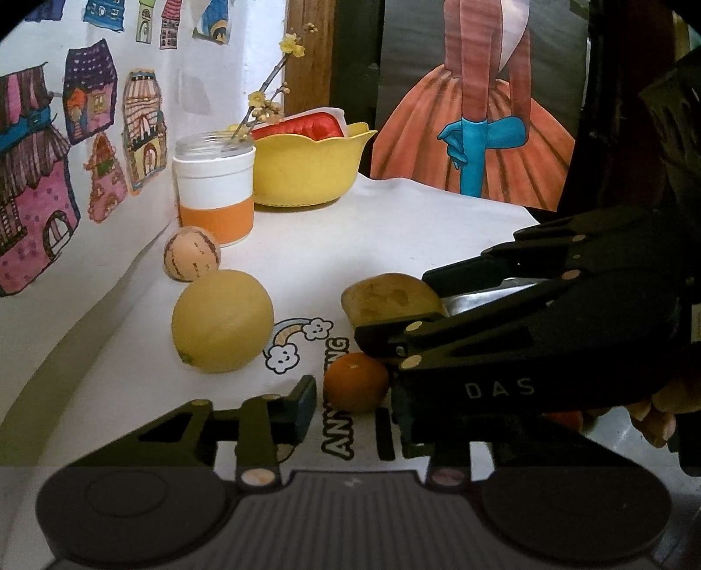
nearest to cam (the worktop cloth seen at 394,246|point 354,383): point 354,383
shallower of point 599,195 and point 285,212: point 285,212
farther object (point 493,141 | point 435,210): point 493,141
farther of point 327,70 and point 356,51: point 356,51
